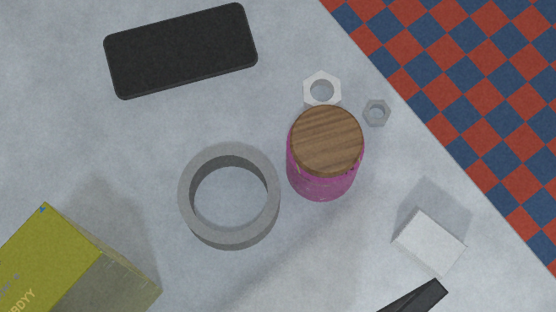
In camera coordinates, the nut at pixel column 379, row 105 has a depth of 34.2 inches.
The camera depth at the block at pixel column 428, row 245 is 31.5 inches.
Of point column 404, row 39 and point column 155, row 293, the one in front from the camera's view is point column 155, row 293.
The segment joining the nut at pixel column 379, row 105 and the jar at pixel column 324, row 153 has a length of 5.8 inches.
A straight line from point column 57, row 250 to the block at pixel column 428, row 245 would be 15.1 inches long.
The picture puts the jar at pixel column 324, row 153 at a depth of 29.3 inches.
